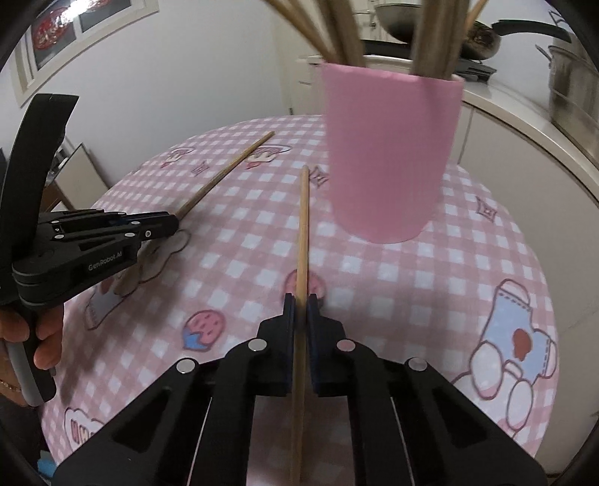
the tall cylindrical paper cup at pixel (389, 157) camera distance = 100 mm.
range the tall cylindrical paper cup at pixel (389, 157) to point (302, 377) = 117 mm.
range to point (401, 338) = 108 mm.
line length point (477, 196) to point (299, 403) = 217 mm.
